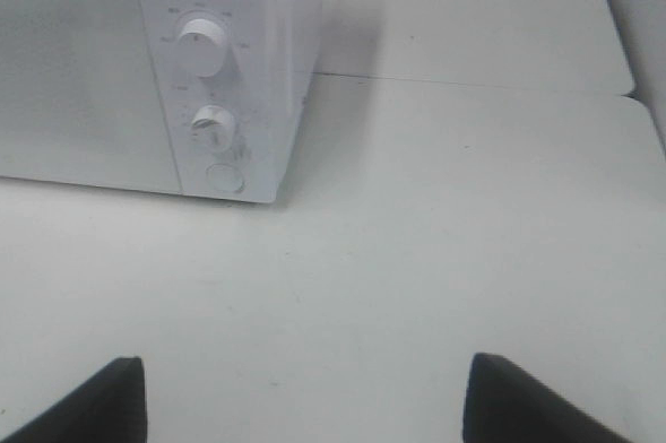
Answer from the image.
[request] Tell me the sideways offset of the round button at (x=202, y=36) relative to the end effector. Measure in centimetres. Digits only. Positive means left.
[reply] 6.4
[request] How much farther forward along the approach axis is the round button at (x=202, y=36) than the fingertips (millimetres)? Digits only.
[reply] 327
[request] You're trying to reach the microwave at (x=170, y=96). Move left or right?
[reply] left
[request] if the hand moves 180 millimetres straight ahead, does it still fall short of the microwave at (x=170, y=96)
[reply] yep
